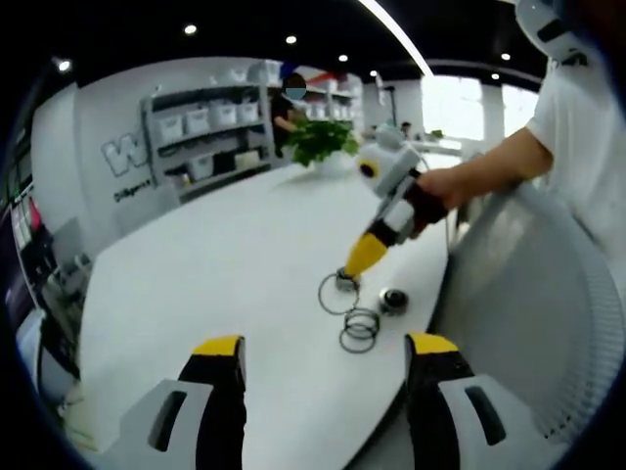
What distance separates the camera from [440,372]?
62 mm

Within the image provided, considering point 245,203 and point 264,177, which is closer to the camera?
point 245,203

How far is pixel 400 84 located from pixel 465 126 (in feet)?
6.229

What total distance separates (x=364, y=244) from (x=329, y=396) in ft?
0.541

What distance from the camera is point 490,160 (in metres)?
0.220

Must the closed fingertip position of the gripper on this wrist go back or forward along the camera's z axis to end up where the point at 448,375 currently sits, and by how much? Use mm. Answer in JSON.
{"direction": "back", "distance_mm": 57}

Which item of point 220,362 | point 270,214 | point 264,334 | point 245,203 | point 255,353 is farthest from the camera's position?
point 245,203

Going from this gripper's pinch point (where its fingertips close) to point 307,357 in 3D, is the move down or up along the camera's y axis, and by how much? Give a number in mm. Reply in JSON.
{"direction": "down", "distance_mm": 79}

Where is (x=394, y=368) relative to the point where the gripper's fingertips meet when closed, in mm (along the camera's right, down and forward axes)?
(80, 83, 75)

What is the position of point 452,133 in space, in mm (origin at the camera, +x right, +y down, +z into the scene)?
(3048, -2469, 3616)

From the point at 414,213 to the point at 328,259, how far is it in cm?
21.2

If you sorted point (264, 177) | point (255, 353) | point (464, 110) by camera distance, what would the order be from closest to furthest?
point (255, 353), point (264, 177), point (464, 110)

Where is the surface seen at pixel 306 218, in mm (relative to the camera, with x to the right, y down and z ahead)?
(-35, -61, 568)

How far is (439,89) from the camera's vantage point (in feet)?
10.829

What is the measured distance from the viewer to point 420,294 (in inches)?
11.09

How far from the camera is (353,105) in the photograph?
3783mm

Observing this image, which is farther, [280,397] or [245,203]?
[245,203]

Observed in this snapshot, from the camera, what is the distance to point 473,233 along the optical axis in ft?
1.005

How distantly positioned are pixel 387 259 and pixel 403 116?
17.403 ft

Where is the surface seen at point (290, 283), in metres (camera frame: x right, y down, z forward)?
(-0.048, 0.070, 0.342)

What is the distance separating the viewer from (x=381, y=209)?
0.268 m

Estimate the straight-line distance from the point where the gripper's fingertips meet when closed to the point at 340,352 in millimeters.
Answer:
130

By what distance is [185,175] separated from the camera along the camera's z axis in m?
1.838

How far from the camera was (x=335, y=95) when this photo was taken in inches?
128.12

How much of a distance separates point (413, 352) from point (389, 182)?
204 mm

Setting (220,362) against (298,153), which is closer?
(220,362)

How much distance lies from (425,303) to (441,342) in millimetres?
204
